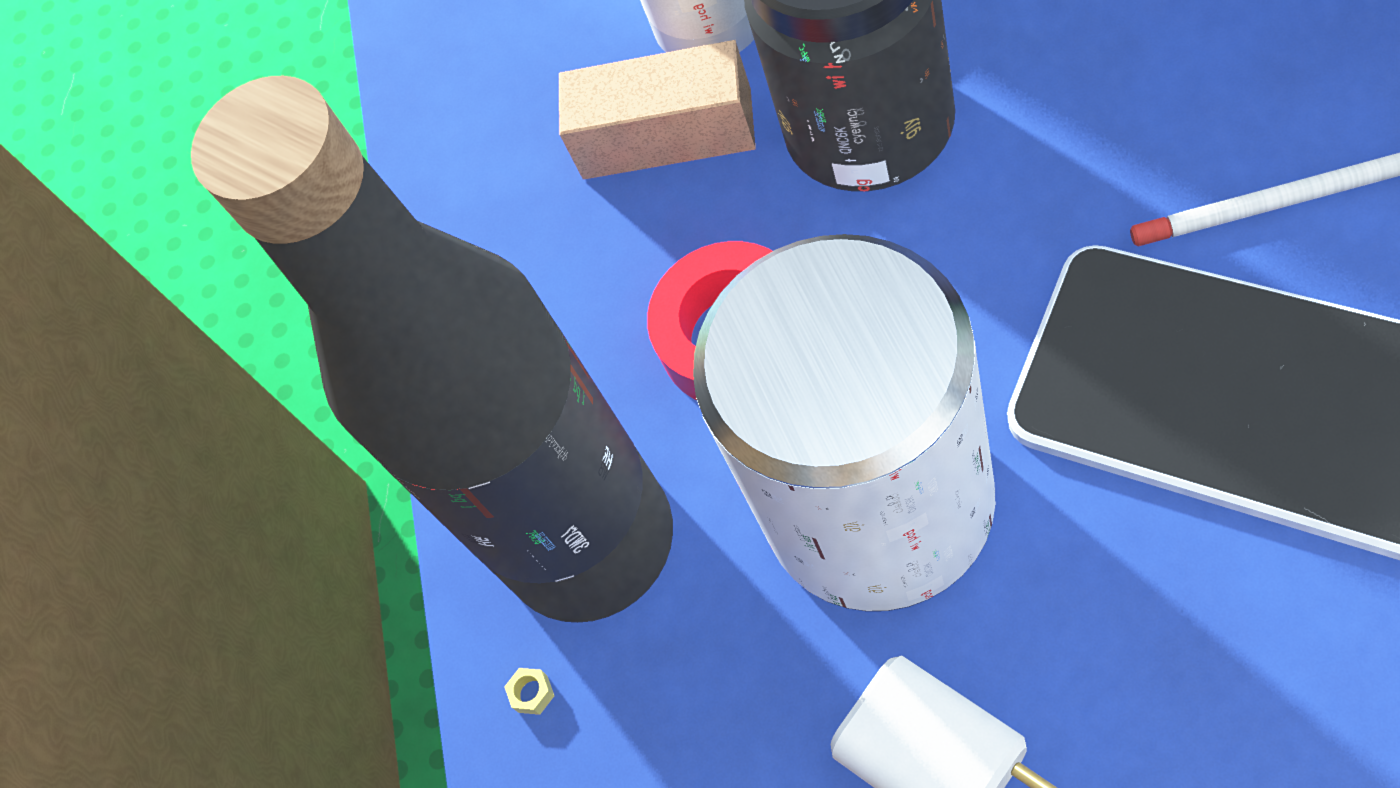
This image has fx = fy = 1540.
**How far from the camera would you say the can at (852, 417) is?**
Its depth is about 38.8 centimeters.

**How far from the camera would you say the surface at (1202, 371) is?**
Its depth is about 48.1 centimeters.

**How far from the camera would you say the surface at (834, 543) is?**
Its depth is about 42.3 centimeters.

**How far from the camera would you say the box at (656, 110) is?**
Its depth is about 54.5 centimeters.

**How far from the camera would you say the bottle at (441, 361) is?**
Its depth is about 36.2 centimeters.

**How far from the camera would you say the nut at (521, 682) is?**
Its depth is about 49.2 centimeters.

